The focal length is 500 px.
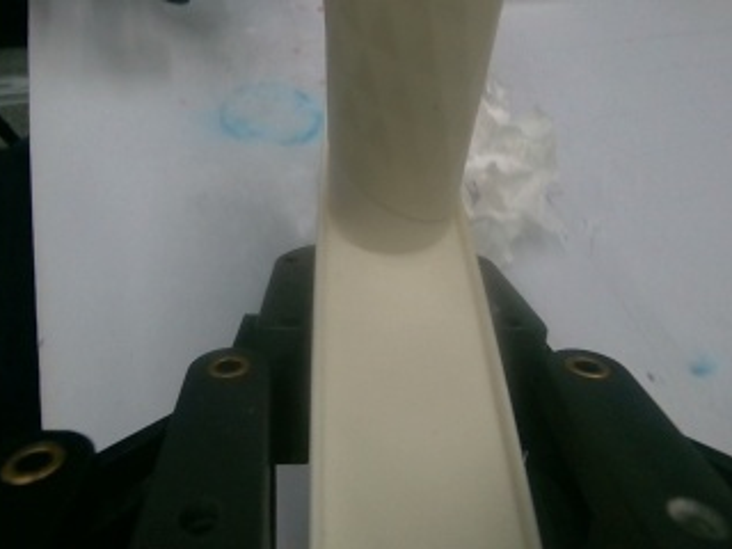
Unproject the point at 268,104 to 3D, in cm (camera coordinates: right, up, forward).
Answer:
(-4.7, 8.3, 23.9)

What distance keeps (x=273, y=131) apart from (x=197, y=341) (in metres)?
0.11

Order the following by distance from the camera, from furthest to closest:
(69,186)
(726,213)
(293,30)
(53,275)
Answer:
(293,30) > (726,213) > (69,186) > (53,275)

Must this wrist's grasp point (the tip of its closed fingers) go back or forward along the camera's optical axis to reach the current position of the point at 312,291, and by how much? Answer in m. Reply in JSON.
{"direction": "back", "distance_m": 0.020}

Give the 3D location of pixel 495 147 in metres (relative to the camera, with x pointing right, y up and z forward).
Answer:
(0.062, 0.061, 0.243)

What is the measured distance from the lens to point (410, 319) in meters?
0.08

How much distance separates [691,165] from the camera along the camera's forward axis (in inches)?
10.26

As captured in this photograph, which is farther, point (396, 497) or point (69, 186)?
point (69, 186)

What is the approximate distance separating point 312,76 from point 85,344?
0.559 feet

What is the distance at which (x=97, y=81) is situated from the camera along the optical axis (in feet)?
0.76

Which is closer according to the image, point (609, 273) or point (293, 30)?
point (609, 273)

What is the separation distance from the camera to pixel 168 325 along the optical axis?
0.17 m

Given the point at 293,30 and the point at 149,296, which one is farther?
the point at 293,30

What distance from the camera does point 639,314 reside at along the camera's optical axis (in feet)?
0.67

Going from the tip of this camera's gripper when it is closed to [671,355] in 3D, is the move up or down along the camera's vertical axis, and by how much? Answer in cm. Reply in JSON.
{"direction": "down", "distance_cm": 2.3}

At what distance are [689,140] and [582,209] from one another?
0.308ft

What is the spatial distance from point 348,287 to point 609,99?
258mm

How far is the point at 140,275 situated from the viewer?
7.04 inches

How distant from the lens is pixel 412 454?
0.228 ft

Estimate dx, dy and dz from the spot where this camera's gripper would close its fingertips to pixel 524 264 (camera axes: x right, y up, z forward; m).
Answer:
(0.062, 0.013, 0.095)

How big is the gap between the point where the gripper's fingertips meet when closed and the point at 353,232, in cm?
2.6

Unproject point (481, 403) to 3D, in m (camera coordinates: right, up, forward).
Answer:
(0.017, -0.019, 0.075)

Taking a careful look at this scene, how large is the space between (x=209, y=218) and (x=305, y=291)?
11.9 centimetres

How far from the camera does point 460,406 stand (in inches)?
2.93

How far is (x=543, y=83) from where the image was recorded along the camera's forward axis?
0.28 m

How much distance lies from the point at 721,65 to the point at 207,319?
345mm

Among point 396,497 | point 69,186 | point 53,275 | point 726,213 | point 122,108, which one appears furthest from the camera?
point 726,213
